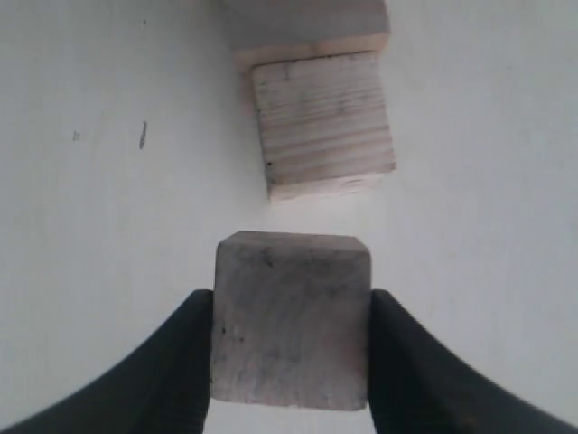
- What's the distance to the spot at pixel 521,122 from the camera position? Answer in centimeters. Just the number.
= 23.6
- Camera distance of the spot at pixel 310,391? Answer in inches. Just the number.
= 4.0
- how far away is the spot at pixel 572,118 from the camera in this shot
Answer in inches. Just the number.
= 9.3
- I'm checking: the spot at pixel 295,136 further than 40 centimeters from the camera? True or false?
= false
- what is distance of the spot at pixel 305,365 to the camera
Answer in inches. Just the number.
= 4.0
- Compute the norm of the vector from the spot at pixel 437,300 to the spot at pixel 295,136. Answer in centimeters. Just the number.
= 11.4
